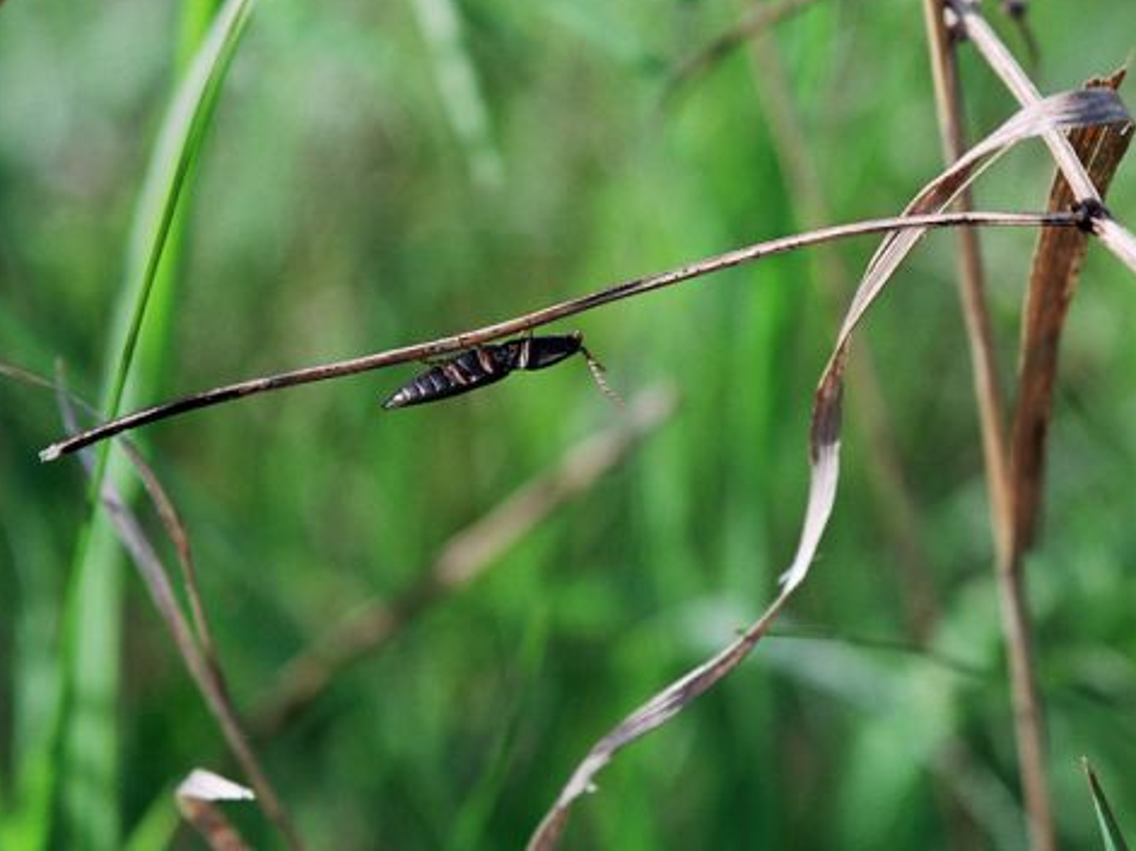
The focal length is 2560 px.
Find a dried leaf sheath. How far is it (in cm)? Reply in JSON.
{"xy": [1050, 324], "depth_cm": 19.0}
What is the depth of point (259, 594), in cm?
27.4
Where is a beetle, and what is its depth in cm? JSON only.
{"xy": [490, 367], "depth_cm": 16.8}
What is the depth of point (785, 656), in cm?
28.3
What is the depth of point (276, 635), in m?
0.277
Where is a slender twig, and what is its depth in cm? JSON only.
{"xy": [534, 321], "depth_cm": 16.4}
